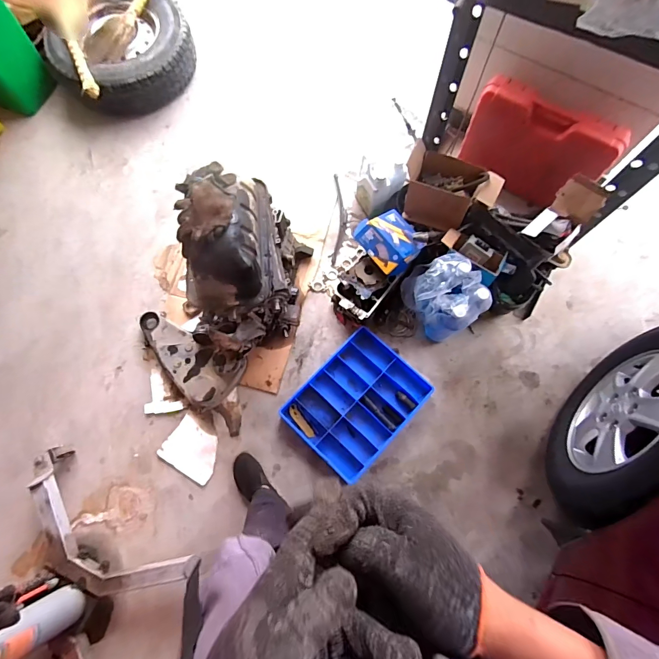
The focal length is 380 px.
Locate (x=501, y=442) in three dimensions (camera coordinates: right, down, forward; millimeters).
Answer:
(632, 416, 1388)

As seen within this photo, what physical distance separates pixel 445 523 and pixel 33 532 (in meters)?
1.395

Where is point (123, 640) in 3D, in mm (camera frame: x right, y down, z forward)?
(-663, 1002, 1224)

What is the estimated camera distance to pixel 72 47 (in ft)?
5.351

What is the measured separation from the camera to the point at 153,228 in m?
1.617

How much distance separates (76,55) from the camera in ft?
5.291

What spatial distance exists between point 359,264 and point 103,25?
5.359 feet

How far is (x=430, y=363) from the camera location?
1459mm

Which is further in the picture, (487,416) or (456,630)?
(487,416)

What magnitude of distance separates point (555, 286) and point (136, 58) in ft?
6.679

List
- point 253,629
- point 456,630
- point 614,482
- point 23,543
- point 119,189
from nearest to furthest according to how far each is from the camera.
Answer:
point 253,629
point 456,630
point 614,482
point 23,543
point 119,189

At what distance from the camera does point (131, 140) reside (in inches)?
68.81

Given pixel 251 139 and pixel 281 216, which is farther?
pixel 251 139

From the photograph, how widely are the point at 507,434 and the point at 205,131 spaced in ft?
5.966

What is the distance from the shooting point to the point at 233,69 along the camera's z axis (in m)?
1.832

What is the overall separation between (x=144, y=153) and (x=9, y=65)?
0.590 meters

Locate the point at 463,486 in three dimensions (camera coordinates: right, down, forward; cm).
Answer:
(46.8, 54.7, 131.9)

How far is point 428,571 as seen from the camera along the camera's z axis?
0.251 meters

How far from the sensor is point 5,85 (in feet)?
5.268

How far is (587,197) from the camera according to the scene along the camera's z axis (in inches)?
46.70

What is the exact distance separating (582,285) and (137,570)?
185.6cm

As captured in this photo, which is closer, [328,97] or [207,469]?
[207,469]

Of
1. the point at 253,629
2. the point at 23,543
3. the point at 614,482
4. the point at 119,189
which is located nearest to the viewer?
the point at 253,629
